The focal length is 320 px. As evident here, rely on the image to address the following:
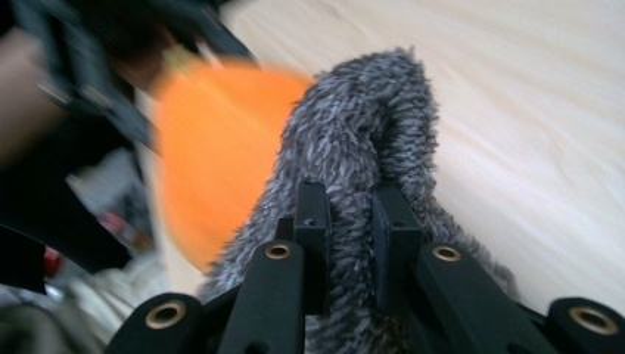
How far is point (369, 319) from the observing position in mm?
79

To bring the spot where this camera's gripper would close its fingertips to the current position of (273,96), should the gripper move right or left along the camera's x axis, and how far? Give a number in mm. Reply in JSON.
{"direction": "left", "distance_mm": 27}

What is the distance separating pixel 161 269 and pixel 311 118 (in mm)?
342

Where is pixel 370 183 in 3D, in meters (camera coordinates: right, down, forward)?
(0.016, 0.002, 0.090)

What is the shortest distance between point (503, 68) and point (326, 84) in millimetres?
196

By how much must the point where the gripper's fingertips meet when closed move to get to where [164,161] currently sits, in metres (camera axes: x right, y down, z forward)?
(-0.079, -0.014, 0.039)

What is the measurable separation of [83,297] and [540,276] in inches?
16.55

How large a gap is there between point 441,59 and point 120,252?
19.74 inches

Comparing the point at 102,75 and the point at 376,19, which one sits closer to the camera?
the point at 102,75

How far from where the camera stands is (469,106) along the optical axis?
221mm

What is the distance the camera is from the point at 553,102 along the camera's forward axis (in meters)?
0.200

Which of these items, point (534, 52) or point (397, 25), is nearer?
point (534, 52)

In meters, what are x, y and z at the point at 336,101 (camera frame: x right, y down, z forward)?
(0.007, -0.022, 0.093)

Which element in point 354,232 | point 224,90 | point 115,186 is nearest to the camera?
point 354,232

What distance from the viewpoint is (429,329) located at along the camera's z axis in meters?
0.062

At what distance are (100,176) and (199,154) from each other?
178.9cm

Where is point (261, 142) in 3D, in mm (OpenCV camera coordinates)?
(-22, -15, 138)

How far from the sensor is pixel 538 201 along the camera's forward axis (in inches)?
6.63

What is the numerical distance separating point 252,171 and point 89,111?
10.3cm

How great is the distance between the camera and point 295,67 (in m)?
0.327

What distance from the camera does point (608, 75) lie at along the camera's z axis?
198 millimetres

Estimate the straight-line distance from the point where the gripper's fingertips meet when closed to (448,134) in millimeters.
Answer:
135

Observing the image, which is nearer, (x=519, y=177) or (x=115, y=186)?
(x=519, y=177)

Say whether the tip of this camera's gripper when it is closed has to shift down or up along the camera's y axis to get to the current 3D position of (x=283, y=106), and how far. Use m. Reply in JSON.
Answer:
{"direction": "up", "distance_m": 0.038}

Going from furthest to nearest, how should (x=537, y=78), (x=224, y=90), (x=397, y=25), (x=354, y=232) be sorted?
(x=397, y=25) → (x=537, y=78) → (x=224, y=90) → (x=354, y=232)

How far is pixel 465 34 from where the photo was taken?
0.874 ft

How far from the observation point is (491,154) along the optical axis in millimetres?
194
